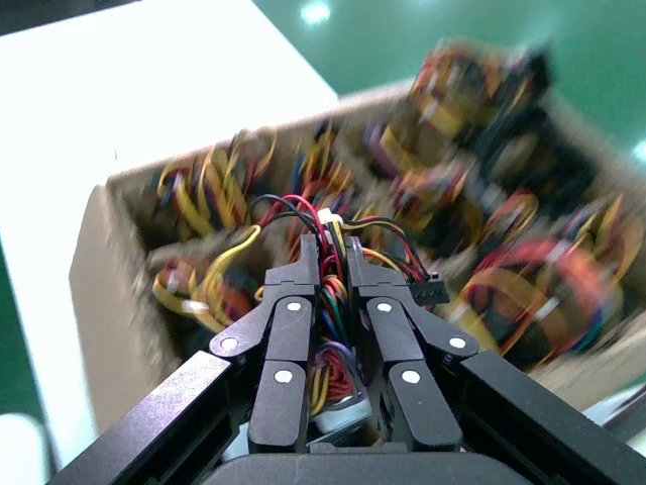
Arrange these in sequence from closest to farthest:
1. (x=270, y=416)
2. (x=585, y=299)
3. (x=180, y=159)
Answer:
(x=270, y=416)
(x=585, y=299)
(x=180, y=159)

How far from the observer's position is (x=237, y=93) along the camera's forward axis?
0.82m

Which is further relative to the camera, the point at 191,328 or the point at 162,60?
the point at 162,60

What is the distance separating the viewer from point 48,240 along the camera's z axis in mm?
617

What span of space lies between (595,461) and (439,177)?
0.28 metres

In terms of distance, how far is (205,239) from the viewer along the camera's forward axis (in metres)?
0.32

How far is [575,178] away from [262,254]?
0.893ft

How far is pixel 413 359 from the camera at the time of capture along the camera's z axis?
0.09 meters

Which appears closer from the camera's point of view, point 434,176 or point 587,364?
point 587,364

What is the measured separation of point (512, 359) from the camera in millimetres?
317

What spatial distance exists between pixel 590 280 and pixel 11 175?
78.4cm

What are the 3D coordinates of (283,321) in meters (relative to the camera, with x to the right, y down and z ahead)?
(-0.010, 0.019, 0.106)

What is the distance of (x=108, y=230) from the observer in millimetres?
292

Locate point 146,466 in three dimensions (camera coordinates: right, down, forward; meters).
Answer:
(-0.030, 0.038, 0.073)

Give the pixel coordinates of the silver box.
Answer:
(339, 412)

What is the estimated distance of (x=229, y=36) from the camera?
2.984 feet

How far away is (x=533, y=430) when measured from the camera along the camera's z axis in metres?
0.08

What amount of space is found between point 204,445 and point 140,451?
21mm
